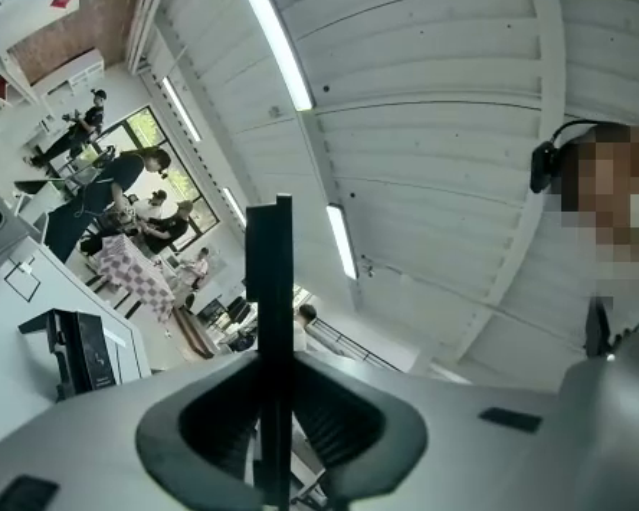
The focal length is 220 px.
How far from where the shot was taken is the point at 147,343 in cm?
223.3

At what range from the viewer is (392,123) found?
1.68 meters

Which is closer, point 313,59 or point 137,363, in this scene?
point 137,363

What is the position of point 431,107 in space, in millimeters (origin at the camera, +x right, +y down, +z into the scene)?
(886, -1087, 1410)

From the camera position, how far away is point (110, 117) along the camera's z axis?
2.64 m

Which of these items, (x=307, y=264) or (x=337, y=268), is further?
(x=307, y=264)

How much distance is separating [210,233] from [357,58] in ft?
15.57

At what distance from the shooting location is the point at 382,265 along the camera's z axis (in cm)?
312.9

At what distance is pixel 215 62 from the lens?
6.933ft

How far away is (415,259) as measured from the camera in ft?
8.68

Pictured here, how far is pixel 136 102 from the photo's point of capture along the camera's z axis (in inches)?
114.72

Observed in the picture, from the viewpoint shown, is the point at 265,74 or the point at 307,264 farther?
the point at 307,264

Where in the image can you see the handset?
(271, 304)

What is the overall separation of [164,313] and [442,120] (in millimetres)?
2997

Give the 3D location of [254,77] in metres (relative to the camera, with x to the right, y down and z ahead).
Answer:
(-0.685, -2.126, 2.033)

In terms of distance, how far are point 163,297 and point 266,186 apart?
255.7 centimetres

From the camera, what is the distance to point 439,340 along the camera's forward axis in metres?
3.40

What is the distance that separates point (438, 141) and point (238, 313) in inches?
236.54
